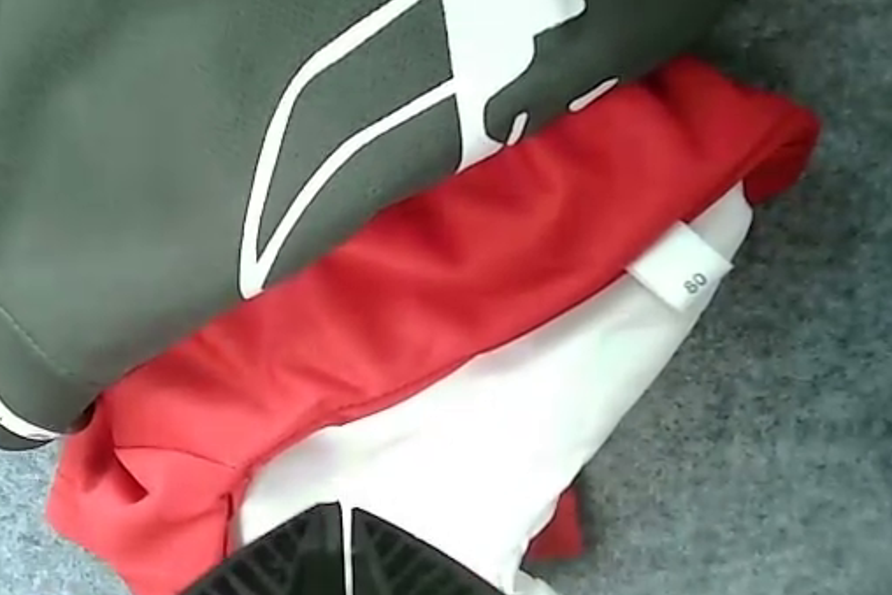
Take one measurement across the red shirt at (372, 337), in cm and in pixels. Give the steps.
Actual span ≈ 22.7 cm
Edges: (70, 539), (749, 86)
Apparent span = √((749 − 70)² + (539 − 86)²) = 816 px
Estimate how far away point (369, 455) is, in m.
0.195
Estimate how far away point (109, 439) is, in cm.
22.4
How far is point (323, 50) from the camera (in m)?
0.159
